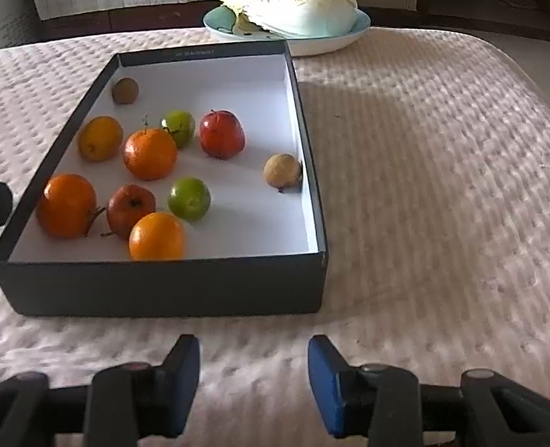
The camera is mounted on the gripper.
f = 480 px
which is deeper point 403,224 or point 77,28
point 77,28
What's the camera depth reading for point 371,77? [millimetres] Leave out the unit.
478
What's the depth to point 8,155? [millimetres] Leave out the unit.
380
how far away is point 522,194 from the camera in this shot
[millimetres] Leave out the unit.
320
point 157,19 further from lens than point 273,288
(yes/no)
yes
